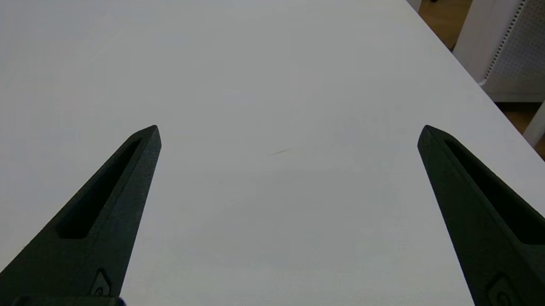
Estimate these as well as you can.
The surface at column 192, row 223 — depth in millimeters?

~287 millimeters.

Along the viewing direction, how far away is the surface at column 201, row 89 in millimeters?

~412 millimeters.

what is distance of the surface at column 493, row 124 to the camera
(Unit: millimeters)

~383 millimeters.

